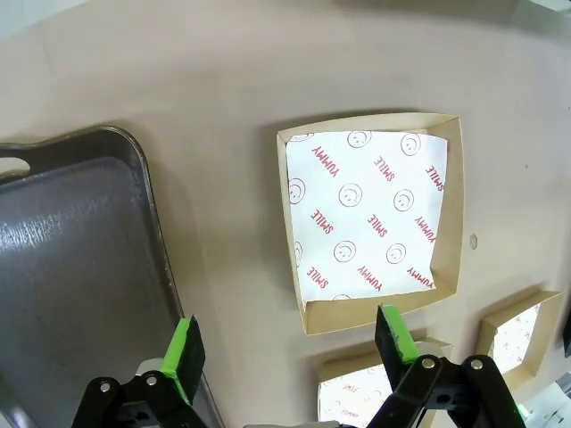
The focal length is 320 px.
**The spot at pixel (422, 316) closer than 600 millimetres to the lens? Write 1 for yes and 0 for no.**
1

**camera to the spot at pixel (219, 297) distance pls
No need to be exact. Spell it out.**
Two hundred thirty-seven millimetres

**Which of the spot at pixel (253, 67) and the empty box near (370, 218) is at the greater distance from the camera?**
The empty box near (370, 218)

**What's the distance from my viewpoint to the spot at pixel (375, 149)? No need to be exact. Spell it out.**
Two hundred twenty-two millimetres

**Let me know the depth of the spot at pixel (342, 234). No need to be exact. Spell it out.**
Two hundred thirty-eight millimetres

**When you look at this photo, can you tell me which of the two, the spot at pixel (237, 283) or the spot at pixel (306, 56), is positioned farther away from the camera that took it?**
The spot at pixel (237, 283)

